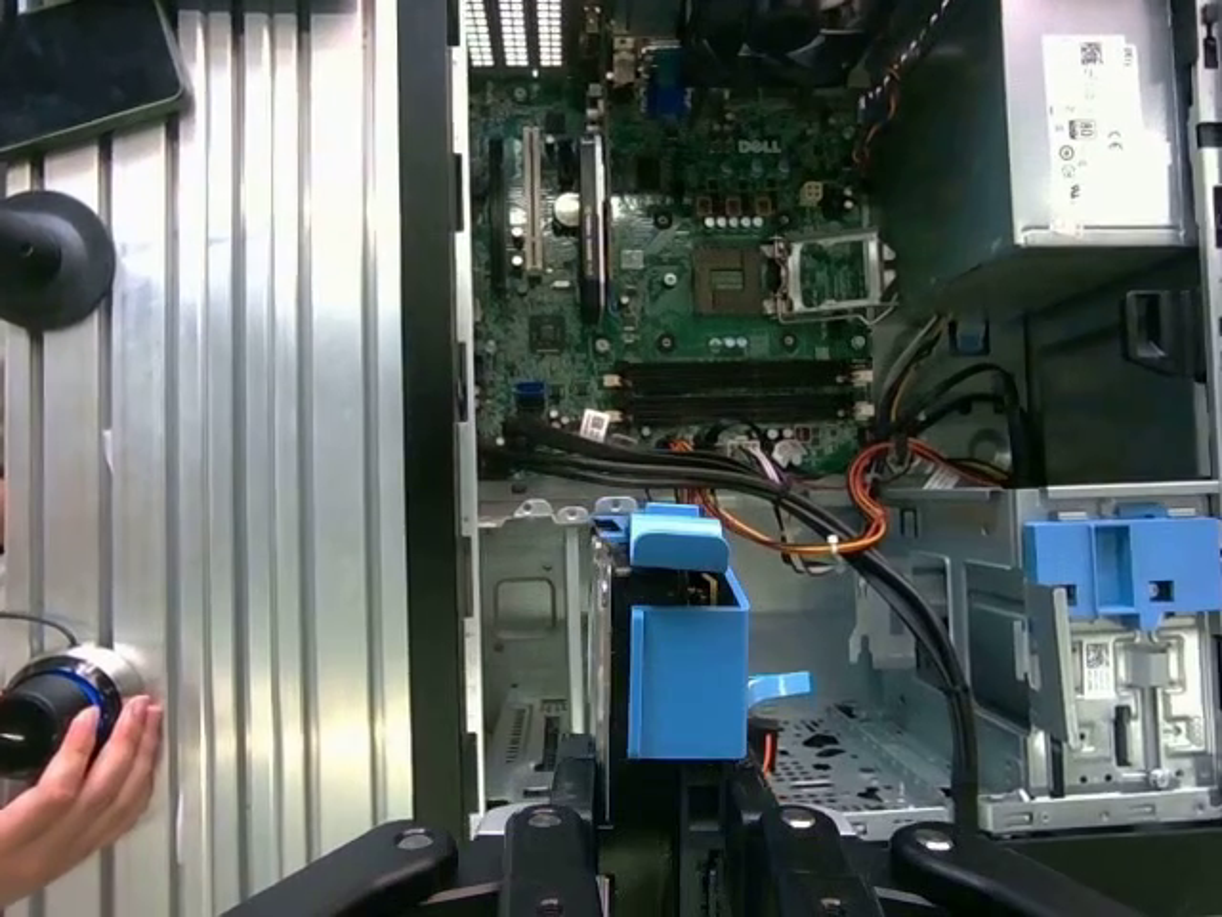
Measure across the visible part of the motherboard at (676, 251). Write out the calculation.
True size: about 21.0 cm
Edge pixels: (676, 86), (676, 436)
Size in the image = 436 - 86 = 350 px
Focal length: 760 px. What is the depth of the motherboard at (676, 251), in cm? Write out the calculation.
Depth = focal length * true size / size in the image = 760 * 21.0 / 350 = 45.6 cm
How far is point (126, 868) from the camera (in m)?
0.440
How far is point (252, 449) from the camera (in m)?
0.454
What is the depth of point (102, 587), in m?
0.448
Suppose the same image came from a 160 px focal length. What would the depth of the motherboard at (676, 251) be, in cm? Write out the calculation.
Depth = focal length * true size / size in the image = 160 * 21.0 / 350 = 9.6 cm
